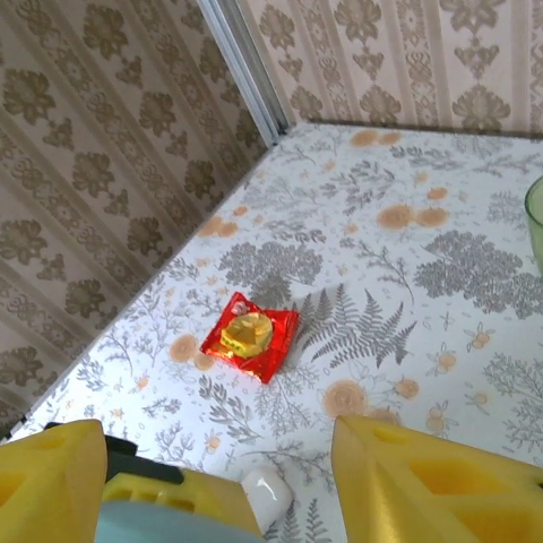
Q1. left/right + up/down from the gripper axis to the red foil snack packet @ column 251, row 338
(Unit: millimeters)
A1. Right by 44 millimeters and down by 208 millimeters.

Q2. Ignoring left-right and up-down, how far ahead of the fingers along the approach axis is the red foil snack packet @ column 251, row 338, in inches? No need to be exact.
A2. 14 inches.

